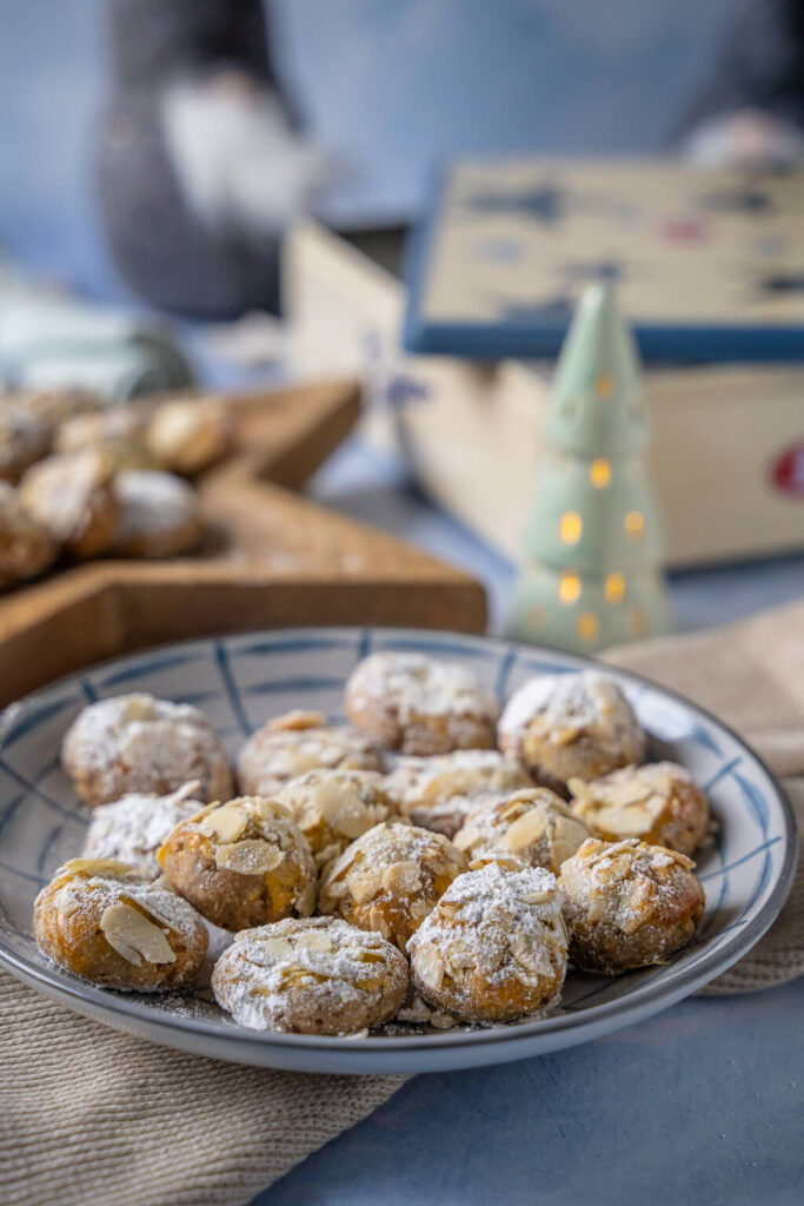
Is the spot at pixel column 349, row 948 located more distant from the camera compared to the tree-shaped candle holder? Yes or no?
no
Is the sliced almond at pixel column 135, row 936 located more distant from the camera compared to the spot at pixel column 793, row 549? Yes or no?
no
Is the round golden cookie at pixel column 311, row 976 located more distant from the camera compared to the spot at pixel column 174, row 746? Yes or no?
no
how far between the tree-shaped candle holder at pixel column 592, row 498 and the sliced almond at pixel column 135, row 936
10.5 in
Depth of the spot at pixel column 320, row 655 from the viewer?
23.2 in
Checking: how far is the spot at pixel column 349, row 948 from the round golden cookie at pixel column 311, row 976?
0.5 in
